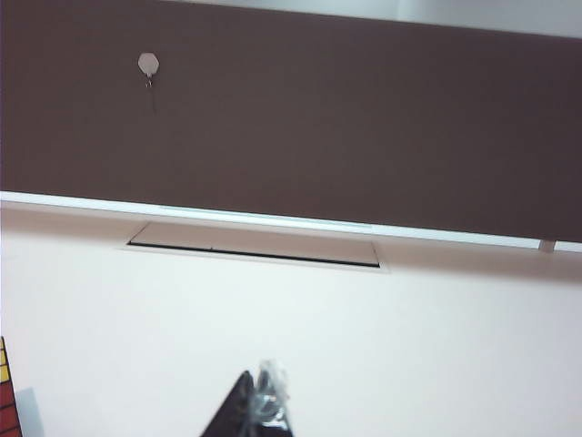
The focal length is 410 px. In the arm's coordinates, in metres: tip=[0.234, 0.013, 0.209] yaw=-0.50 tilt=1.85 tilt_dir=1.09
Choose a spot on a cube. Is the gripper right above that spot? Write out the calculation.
Cube: at (6, 401)
Spot straight below the gripper: below the picture
Gap right in the picture ≈ -0.170 m
Gap up in the picture ≈ 0.138 m
Picture right, in the arm's axes = (cos(yaw), sin(yaw)) = (cos(-0.50), sin(-0.50)) = (0.878, -0.479)
Picture up, in the arm's axes = (-sin(yaw), cos(yaw)) = (0.479, 0.878)
Move = gap right · picture right + gap up · picture up = -0.170 · (0.878, -0.479) + 0.138 · (0.479, 0.878) = (-0.083, 0.203) m
New position = tip + move = (0.234, 0.013) + (-0.083, 0.203) = (0.151, 0.216) m
Length of the move = √((-0.083)² + 0.203²) = 0.219 m
Lined up (within 0.02 m)? 0.219 ≥ 0.02, so no
